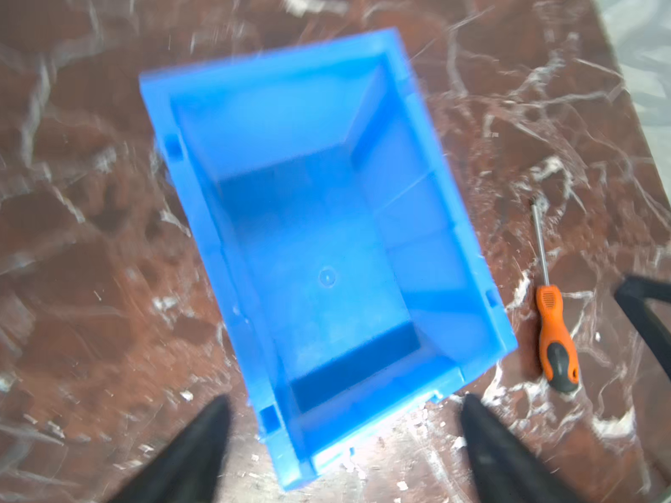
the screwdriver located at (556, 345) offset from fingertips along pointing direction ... 6.1 inches
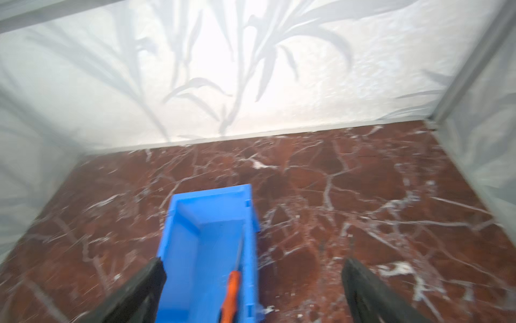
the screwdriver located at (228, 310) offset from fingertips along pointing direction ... 4.0 inches
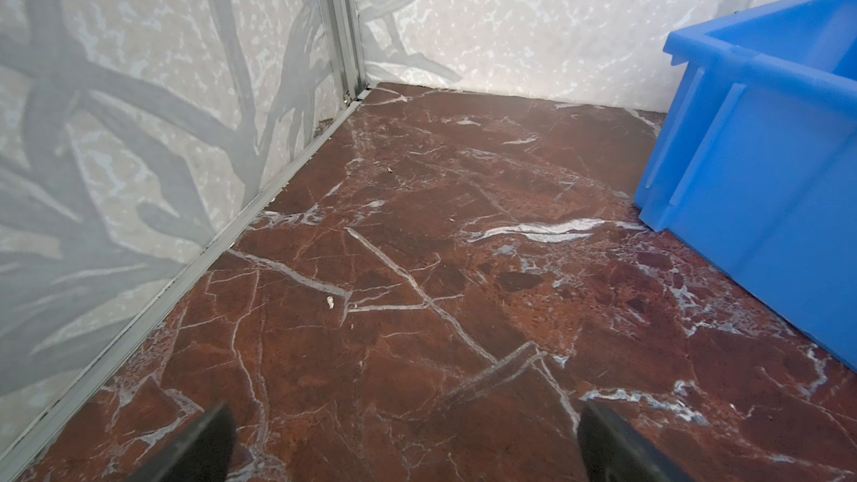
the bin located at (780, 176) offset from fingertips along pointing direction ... 4.1 inches
